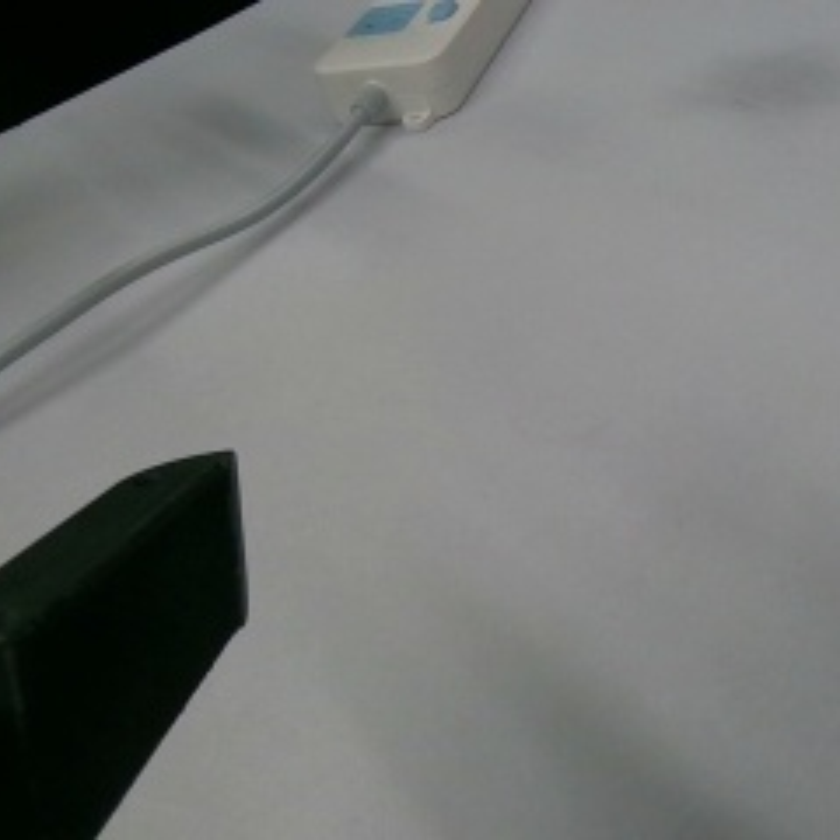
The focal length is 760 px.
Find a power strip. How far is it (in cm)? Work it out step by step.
Pixel: (418, 47)
Edges: (316, 64), (488, 64)
Span in the image = 488 - 316 = 172 px
Real span: about 8.0 cm
Distance from the camera = focal length * real span / span in the image = 760 * 8.0 / 172 = 35.3 cm
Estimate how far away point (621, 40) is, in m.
0.357
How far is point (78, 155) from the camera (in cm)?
43.5
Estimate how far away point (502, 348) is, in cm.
23.9
